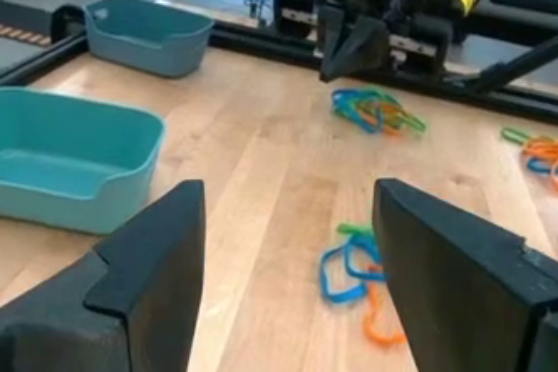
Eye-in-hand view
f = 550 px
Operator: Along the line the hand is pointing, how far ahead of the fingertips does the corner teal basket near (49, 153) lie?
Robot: 32.7 cm
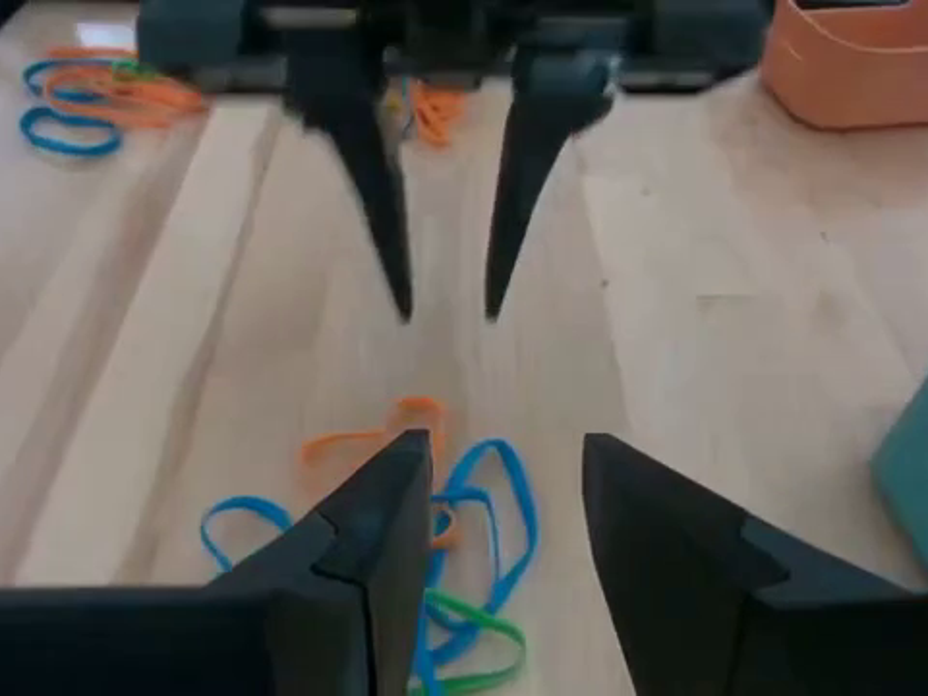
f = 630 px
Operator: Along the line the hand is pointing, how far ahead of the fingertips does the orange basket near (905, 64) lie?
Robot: 31.6 cm
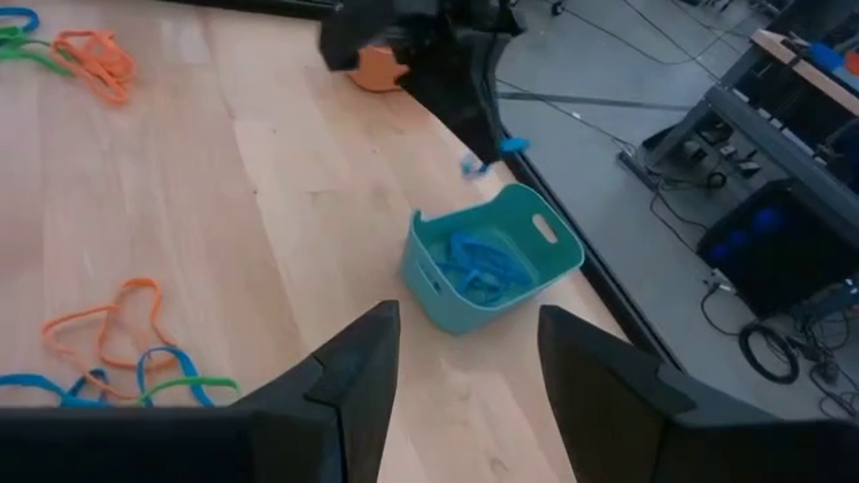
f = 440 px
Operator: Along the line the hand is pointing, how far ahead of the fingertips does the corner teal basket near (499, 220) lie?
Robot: 32.6 cm
